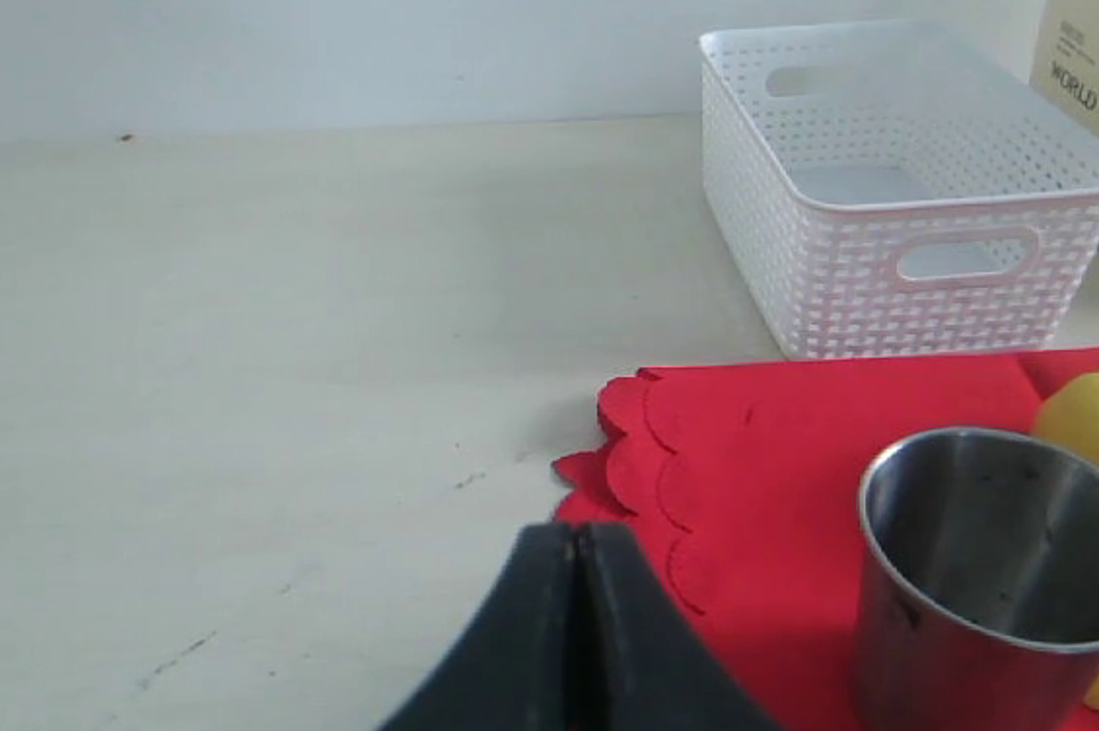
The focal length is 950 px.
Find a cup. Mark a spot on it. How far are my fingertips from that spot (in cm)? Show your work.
Where the fingertips would meet: at (585, 592), depth ~ 12.0 cm
Cup: at (1004, 595), depth ~ 29.7 cm
Ahead = object depth - fingertip depth = 29.7 - 12.0 = 17.7 cm
Right of the fingertips ~ 13.1 cm
Down from the fingertips ~ 4.8 cm
Total distance = sqrt(ahead**2 + right**2 + down**2) = sqrt(17.7**2 + 13.1**2 + 4.8**2) = 22.5 cm
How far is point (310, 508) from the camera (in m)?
0.375
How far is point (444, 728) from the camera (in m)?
0.073
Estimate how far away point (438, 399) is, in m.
0.427
